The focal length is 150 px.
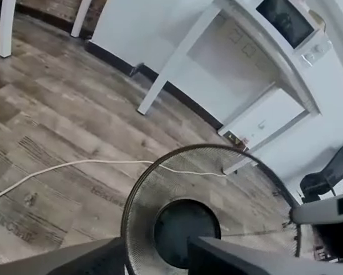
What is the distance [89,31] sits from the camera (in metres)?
1.150

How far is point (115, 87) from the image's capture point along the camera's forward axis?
3.153 ft

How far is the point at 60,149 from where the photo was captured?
482mm

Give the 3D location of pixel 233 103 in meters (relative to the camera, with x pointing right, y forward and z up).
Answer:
(0.564, 1.362, 0.320)

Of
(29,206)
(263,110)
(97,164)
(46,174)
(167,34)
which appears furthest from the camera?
(263,110)

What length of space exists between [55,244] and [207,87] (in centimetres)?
142.5

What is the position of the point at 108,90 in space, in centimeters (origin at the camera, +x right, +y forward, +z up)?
(-38.4, 89.5, 30.4)

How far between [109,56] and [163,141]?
2.658 feet

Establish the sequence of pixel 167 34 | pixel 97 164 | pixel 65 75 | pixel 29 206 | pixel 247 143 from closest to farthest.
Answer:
pixel 29 206 → pixel 97 164 → pixel 65 75 → pixel 167 34 → pixel 247 143

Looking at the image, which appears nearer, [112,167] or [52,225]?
[52,225]

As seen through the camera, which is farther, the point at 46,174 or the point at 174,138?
the point at 174,138

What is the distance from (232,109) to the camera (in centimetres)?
139.4

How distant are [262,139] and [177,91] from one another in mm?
1005

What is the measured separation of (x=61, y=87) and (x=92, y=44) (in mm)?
589

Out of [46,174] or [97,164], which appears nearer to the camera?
[46,174]

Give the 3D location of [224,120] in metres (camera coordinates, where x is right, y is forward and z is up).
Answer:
(0.516, 1.470, 0.174)

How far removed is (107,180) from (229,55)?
4.079ft

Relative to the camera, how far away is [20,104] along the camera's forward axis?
0.478 meters

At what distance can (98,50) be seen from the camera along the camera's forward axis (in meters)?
1.059

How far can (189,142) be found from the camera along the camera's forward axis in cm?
106.3

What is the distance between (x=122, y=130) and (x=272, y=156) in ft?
5.491

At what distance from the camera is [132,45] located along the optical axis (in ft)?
3.408

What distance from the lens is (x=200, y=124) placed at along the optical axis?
1386 mm
